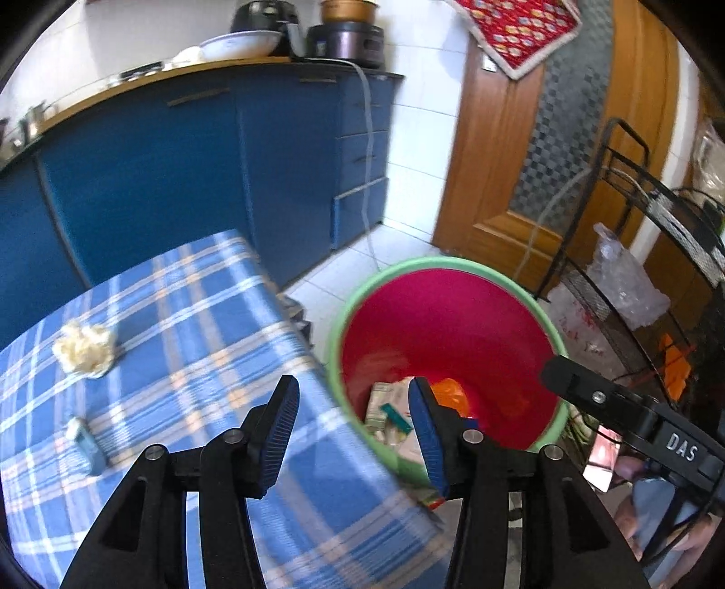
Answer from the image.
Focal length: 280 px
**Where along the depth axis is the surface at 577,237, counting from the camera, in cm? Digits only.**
80.7

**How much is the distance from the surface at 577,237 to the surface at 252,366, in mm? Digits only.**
1165

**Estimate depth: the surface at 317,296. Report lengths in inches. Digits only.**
40.6

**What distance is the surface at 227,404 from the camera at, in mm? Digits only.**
170

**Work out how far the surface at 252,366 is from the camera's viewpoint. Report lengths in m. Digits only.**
0.193

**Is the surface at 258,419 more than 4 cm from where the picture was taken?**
Yes.

